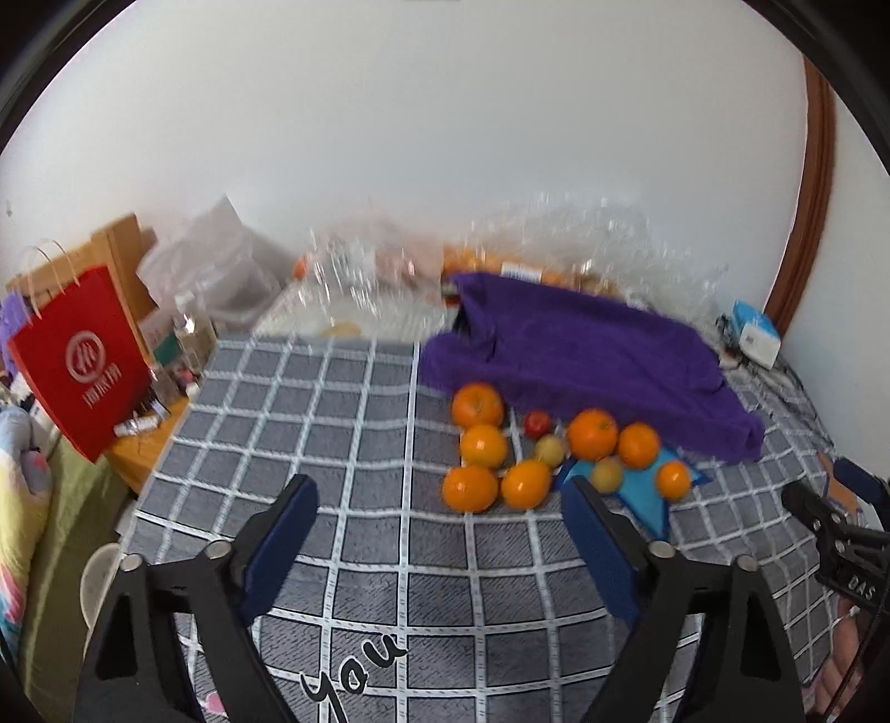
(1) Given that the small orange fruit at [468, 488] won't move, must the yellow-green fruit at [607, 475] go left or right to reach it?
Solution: Left
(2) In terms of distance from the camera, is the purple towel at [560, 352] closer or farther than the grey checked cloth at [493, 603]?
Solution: Farther
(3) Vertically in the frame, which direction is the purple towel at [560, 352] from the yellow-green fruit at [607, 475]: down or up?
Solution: Up
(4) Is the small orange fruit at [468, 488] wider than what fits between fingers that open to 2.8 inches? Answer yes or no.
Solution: No
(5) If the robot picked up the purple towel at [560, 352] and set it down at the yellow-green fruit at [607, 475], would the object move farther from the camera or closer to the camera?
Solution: Closer
